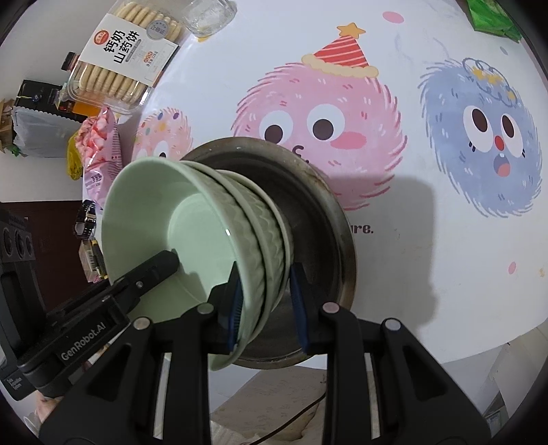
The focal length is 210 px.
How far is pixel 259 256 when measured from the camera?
94mm

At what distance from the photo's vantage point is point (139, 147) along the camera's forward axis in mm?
279

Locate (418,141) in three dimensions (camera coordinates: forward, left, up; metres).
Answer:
(0.132, -0.127, 0.062)

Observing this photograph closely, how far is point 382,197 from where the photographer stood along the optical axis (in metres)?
0.150

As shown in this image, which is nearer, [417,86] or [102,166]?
[417,86]

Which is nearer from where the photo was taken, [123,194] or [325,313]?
[325,313]

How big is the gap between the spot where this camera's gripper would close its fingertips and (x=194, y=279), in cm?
6.1

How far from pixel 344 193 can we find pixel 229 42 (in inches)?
9.41

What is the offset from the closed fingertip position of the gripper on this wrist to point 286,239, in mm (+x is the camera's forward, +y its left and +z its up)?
(-12, -11, 23)

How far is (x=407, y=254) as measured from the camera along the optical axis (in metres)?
0.142

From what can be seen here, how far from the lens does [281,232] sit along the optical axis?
0.389 ft

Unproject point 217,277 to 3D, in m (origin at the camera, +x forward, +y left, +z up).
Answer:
(0.142, 0.034, -0.044)

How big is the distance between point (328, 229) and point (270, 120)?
0.403 feet

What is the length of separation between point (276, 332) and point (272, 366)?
3.1 cm

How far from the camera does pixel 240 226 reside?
89 millimetres

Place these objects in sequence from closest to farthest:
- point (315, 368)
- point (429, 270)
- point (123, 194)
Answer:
point (123, 194) < point (429, 270) < point (315, 368)

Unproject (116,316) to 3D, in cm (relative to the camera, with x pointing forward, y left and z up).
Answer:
(8.0, 7.7, -5.3)

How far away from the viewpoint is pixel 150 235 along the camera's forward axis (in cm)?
14.3

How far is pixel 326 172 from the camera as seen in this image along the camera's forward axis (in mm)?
168

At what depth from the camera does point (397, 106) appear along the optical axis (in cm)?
13.7

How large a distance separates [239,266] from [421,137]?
0.171 metres

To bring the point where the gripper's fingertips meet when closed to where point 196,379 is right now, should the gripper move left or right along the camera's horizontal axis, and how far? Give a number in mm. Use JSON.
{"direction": "left", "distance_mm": 20}

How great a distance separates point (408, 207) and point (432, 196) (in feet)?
0.083

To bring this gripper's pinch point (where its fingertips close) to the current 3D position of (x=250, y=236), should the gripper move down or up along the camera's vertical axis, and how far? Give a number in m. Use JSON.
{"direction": "up", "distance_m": 0.027}

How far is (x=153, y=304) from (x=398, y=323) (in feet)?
0.508

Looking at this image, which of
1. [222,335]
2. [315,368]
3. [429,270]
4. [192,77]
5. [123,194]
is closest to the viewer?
[222,335]

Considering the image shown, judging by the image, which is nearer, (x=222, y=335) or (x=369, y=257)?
(x=222, y=335)
